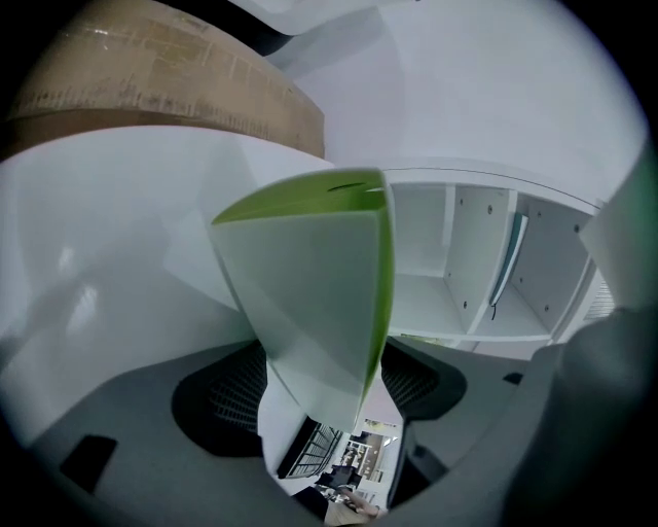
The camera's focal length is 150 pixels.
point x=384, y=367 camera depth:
0.08 m.
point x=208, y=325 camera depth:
0.07 m.
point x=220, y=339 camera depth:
0.08 m.
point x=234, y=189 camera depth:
0.08 m.
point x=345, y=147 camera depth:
0.35 m.
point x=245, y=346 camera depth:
0.07 m.
